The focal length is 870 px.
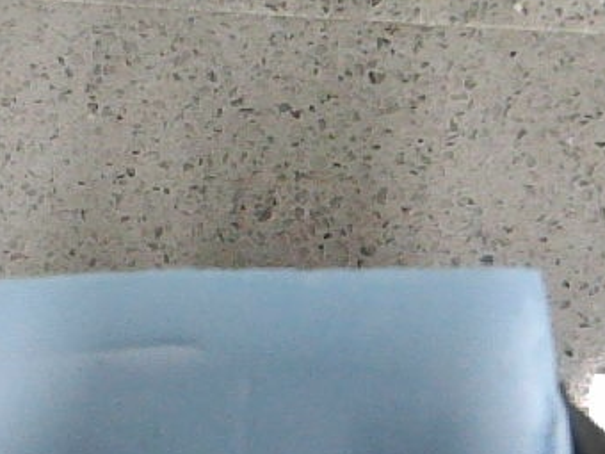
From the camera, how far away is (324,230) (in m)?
0.223

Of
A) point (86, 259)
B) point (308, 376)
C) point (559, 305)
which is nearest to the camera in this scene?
point (308, 376)

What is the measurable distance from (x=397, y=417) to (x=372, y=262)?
0.135 m

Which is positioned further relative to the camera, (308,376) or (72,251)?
(72,251)

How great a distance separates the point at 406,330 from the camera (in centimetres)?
8.6

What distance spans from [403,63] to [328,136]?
0.028m

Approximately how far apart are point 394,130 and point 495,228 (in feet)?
0.119

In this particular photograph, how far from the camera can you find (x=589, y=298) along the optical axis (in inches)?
8.22

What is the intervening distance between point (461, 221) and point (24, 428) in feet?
0.498

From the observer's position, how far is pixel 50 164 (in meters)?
0.239

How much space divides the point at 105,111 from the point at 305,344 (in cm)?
17.1

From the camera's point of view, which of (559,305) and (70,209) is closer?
(559,305)

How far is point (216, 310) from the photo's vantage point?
0.280 feet

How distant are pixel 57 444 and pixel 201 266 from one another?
143 mm

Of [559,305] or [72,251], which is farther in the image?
[72,251]

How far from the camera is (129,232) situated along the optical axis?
23.1cm

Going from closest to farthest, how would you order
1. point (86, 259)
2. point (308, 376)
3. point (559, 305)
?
1. point (308, 376)
2. point (559, 305)
3. point (86, 259)

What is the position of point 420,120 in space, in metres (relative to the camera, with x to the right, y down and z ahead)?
(0.031, -0.028, 0.226)

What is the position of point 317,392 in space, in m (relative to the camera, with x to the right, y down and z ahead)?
(0.001, 0.016, 0.084)

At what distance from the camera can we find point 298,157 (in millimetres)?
229

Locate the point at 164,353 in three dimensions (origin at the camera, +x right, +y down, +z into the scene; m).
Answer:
(-0.013, 0.012, 0.084)

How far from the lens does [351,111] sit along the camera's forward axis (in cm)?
22.9

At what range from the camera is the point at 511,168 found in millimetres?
219
